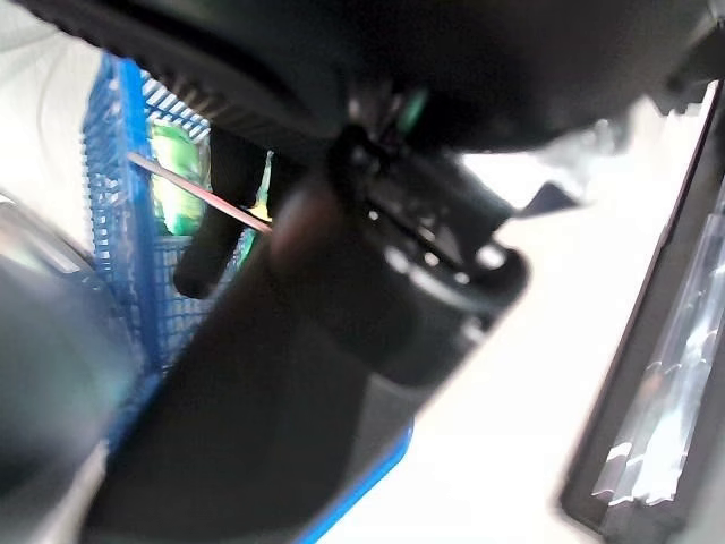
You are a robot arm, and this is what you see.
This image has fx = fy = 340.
How far back from the lens is the point at x=535, y=283?
Answer: ~81.1 cm
I'd like the distance from the camera to the point at x=67, y=223.
Answer: ~45.0 cm
Give the depth of the point at x=480, y=362 relative to the camera.
Answer: ~73.9 cm
Depth estimate for the point at x=546, y=223, please.
Answer: ~82.6 cm
